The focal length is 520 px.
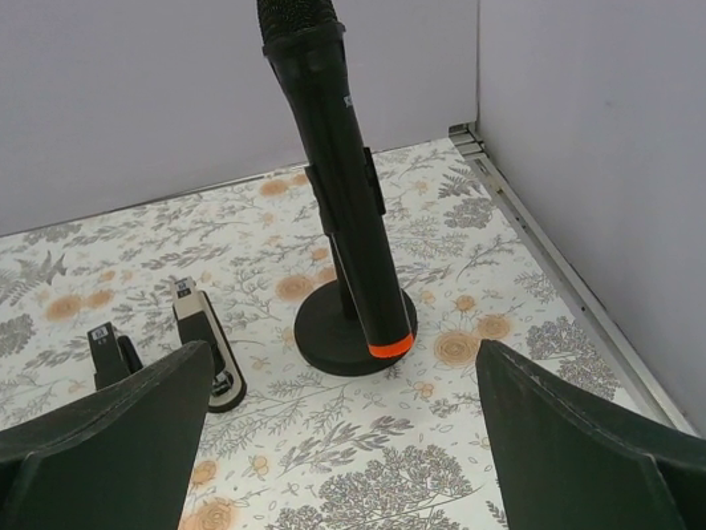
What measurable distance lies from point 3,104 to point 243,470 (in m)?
0.54

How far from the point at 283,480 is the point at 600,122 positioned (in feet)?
1.31

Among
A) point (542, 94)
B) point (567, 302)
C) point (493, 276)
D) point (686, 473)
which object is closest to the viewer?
point (686, 473)

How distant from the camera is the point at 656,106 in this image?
38.7 centimetres

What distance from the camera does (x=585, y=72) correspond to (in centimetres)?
46.5

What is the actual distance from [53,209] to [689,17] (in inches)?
29.27

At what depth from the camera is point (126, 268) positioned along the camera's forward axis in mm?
608

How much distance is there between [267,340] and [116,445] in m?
0.41

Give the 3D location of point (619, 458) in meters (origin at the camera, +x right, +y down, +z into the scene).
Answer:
(0.037, 0.027, 0.071)

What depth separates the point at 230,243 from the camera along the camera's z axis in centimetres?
61.7

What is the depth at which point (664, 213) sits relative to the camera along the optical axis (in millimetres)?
400

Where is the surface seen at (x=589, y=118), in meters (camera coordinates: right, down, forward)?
(0.213, -0.131, 0.474)

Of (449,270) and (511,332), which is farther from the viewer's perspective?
(449,270)

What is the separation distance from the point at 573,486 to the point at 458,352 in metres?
0.38

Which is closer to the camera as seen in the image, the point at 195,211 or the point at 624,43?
the point at 624,43

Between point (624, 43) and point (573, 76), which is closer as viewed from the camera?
point (624, 43)

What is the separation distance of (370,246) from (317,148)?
6.9cm

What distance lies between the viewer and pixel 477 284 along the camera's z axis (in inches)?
20.15

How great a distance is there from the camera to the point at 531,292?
49.5 centimetres

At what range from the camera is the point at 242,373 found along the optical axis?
458 mm

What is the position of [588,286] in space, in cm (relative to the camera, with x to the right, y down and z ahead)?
(24.0, 2.2, 53.1)

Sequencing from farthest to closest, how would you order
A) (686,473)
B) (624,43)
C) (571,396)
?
1. (624,43)
2. (571,396)
3. (686,473)

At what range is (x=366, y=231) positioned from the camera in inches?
13.01
